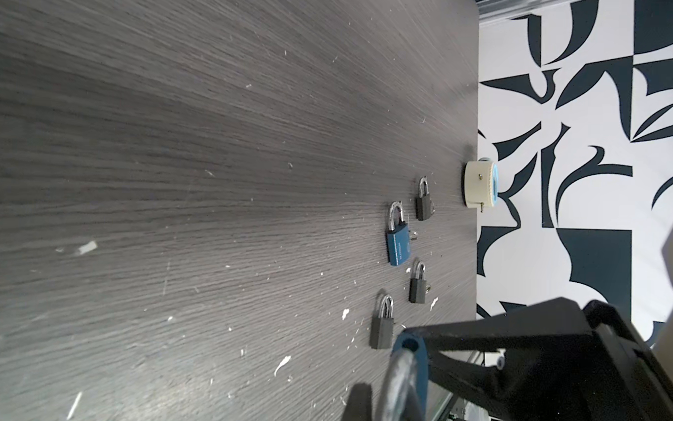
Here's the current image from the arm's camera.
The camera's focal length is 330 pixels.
1. Estimate, in the real 3D scene, the distance from the shackle @ (397, 383) to the spot at pixel (62, 220). Roughly is fine.
5 inches
2. What's the camera's distance to the shackle @ (397, 383)? Roughly is fine.
3 inches
3. Next: the spot at pixel (17, 335) or the spot at pixel (542, 84), which is closer to the camera?
the spot at pixel (17, 335)
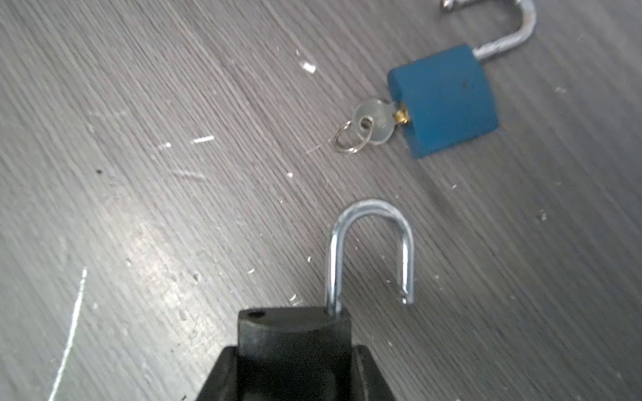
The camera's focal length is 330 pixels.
4. Estimate, in the real 3D scene, the distance from the wood-grain tabletop @ (50, 83) to the black padlock @ (296, 331). Roughly is fine.
6 inches
5. What's the camera's distance to the black padlock @ (296, 331)? Roughly is fine.
3 inches
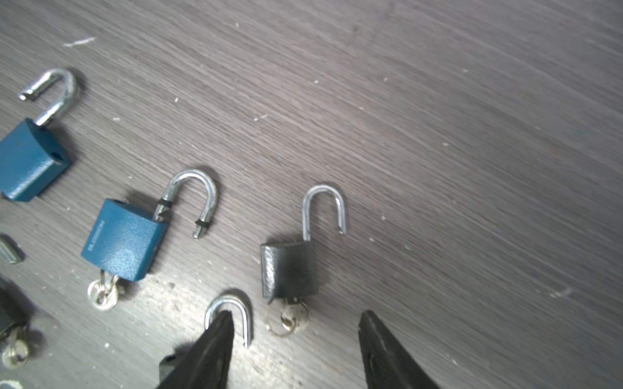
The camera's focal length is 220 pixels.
6. Estimate, in the real 3D scene, the distance from the key @ (101, 298) to the spot at pixel (137, 42). Roughly is fine.
6 inches
7. What's the camera's distance to the spot at pixel (137, 42)? Roughly is fine.
6 inches
